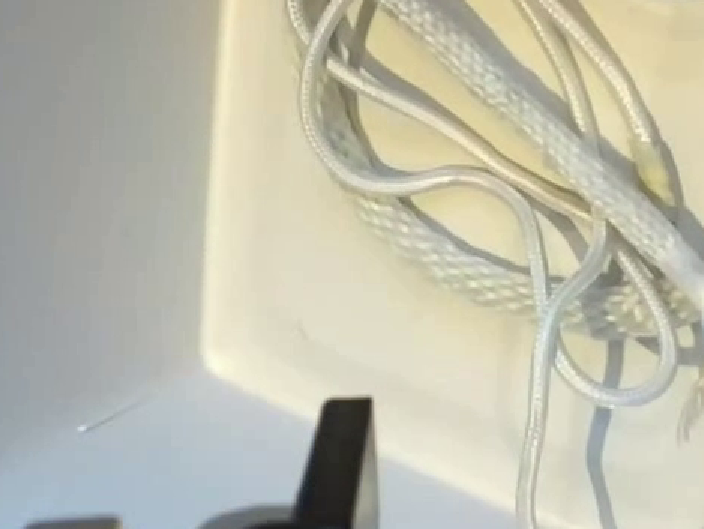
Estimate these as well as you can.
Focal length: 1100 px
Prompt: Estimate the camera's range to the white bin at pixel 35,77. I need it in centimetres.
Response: 39.7cm or so.

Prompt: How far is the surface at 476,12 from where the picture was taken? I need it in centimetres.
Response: Roughly 39.0cm from the viewpoint.

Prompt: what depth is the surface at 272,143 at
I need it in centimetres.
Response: Roughly 46.1cm.

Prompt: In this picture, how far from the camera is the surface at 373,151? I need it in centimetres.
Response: 43.2cm from the camera.

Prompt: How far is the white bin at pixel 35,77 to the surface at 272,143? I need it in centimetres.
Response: About 10.0cm, straight-line.

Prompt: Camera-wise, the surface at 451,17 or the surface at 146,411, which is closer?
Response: The surface at 451,17, it seems.

